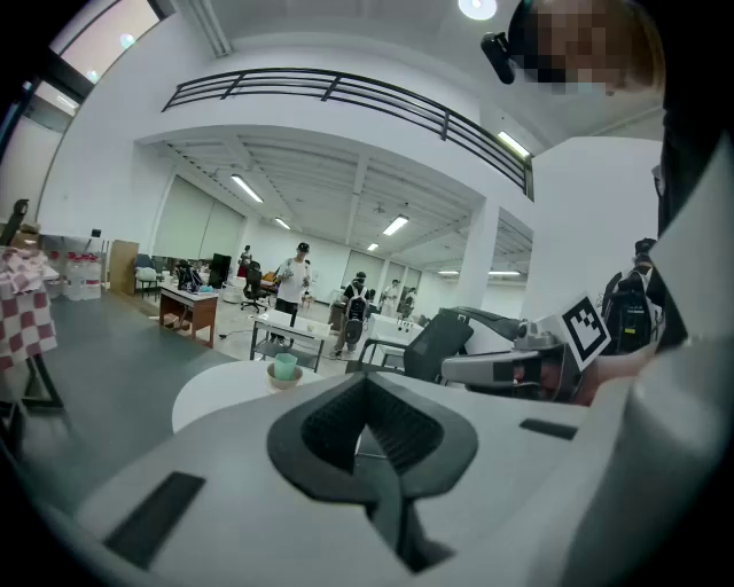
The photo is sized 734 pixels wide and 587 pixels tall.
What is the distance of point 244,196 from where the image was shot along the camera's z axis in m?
3.844

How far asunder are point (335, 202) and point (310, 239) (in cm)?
177.1

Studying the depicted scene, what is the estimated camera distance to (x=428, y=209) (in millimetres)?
2707

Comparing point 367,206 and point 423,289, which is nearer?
point 367,206

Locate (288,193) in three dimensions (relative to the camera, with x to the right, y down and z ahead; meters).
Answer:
(-1.764, -2.230, 3.399)

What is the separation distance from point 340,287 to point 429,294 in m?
2.590

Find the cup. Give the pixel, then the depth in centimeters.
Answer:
(283, 366), 47.7 centimeters

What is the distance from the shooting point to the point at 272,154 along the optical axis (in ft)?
6.578

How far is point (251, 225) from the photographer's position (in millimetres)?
4538

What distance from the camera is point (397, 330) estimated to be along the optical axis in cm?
418.6

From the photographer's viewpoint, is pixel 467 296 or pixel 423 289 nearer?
pixel 467 296

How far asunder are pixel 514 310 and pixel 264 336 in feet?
18.039

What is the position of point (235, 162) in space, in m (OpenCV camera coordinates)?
(-2.318, -2.302, 2.192)

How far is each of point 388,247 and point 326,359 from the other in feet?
11.357

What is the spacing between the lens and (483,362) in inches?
5.68

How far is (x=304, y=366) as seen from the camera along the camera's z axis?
5.092 ft

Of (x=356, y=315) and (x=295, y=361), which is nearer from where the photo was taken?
(x=295, y=361)

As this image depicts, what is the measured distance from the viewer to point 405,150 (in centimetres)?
139.0
